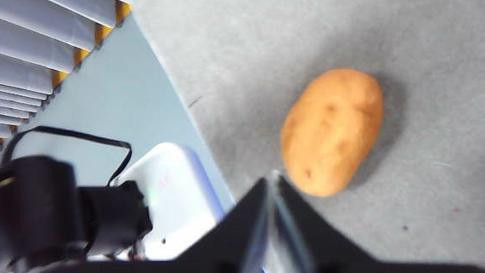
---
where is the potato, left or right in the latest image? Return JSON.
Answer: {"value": "right"}
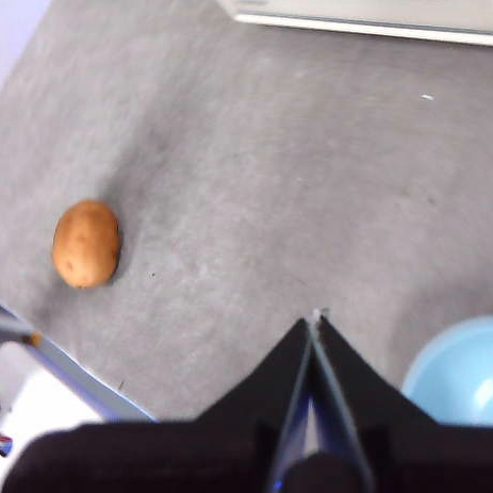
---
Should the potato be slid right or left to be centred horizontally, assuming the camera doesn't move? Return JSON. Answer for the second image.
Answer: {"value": "right"}
